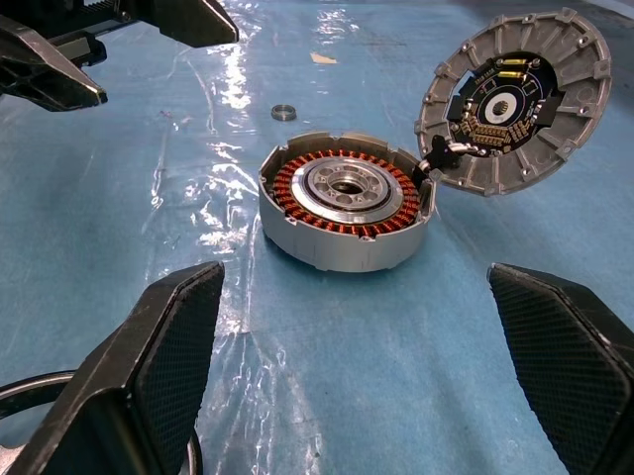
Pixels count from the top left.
Query: Which has the lower depth value, the housing at <347, 212> or the spot at <196, 277>?
Result: the spot at <196, 277>
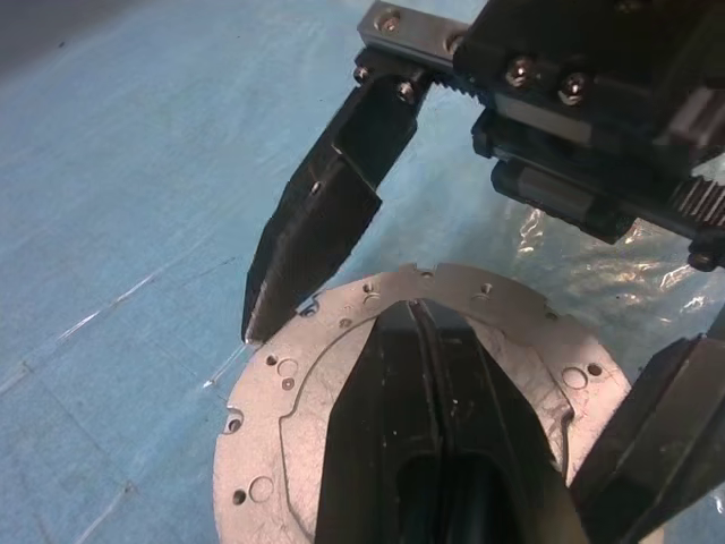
Query: Which has the lower depth value, the spot at <109, 93> or the spot at <688, 452>?
Result: the spot at <688, 452>
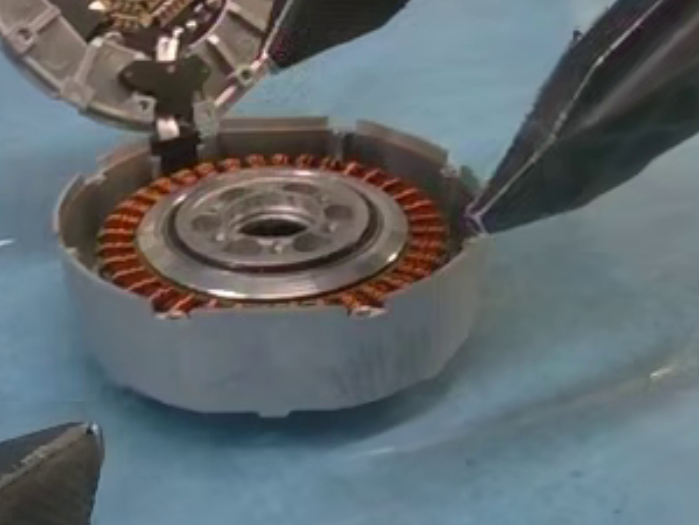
Query: Which has the lower depth value, the spot at <697, 96> or the spot at <150, 3>?
Result: the spot at <697, 96>
